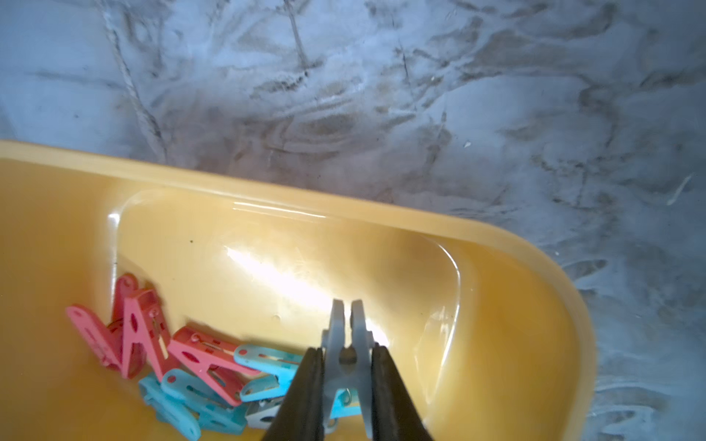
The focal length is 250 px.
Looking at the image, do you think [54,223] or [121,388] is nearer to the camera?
[54,223]

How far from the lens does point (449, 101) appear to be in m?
0.128

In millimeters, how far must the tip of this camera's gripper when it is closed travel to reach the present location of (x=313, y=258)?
61

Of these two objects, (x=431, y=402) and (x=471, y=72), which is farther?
(x=431, y=402)

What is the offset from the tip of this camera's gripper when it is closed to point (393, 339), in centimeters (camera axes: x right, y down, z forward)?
(2.7, 1.7, 5.6)

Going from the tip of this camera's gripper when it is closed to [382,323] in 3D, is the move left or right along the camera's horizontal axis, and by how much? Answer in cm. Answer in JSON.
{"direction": "right", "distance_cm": 2.0}

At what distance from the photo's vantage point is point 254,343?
6.17 inches

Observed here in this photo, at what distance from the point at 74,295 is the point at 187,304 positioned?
0.188ft

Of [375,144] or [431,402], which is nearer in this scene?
[375,144]

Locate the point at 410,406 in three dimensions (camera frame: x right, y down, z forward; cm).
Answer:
(1.7, 4.6, 6.6)

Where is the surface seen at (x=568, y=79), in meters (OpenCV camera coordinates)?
(0.109, -0.065, 0.123)

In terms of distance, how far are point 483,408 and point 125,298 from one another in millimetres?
203

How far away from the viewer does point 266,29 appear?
128 millimetres

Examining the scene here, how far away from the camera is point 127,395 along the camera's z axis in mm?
158

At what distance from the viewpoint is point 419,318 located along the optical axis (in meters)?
0.148

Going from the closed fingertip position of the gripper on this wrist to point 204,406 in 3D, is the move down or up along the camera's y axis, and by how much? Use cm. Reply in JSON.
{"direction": "down", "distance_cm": 5.5}

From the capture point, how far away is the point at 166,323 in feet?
0.519

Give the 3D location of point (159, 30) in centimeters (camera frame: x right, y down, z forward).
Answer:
(-10.0, -9.4, 13.2)

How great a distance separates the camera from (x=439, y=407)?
0.152 m

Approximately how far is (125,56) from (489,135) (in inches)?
7.90

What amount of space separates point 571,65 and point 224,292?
0.722ft

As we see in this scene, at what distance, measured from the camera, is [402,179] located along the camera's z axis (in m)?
0.137

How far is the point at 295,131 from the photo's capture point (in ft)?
0.446

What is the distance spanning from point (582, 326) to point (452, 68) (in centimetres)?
11.5

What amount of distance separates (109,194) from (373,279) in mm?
155
